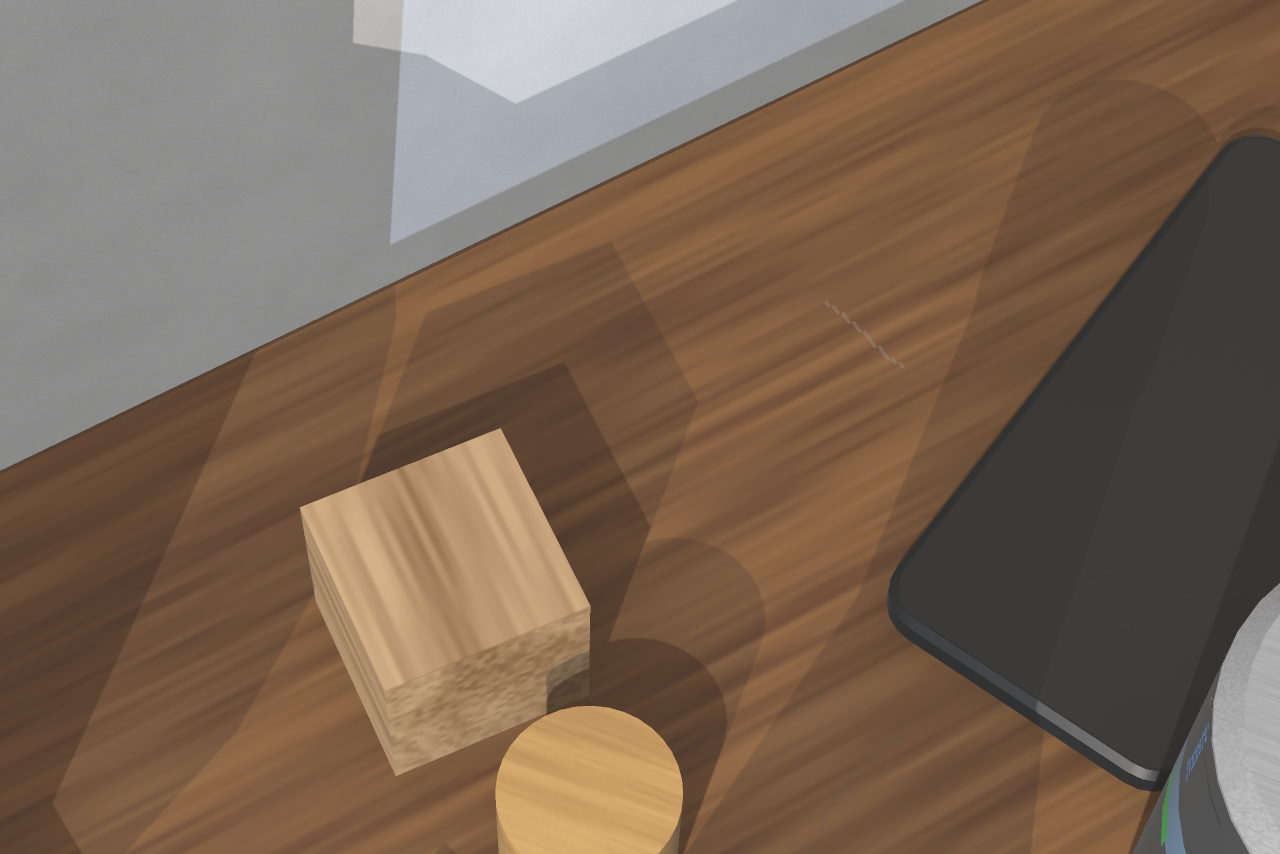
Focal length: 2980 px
* **the cube at (449, 600) camera depth (centimeters):** 54
* **the phone at (1127, 495) camera depth (centimeters):** 59
* **pixel (1119, 731) camera depth (centimeters):** 56
* **pixel (1207, 499) camera depth (centimeters):** 59
* **pixel (774, 11) camera depth (centimeters):** 73
* **pixel (817, 113) camera depth (centimeters):** 64
* **how much farther pixel (509, 101) is than pixel (1221, 642) (centimeters):** 12
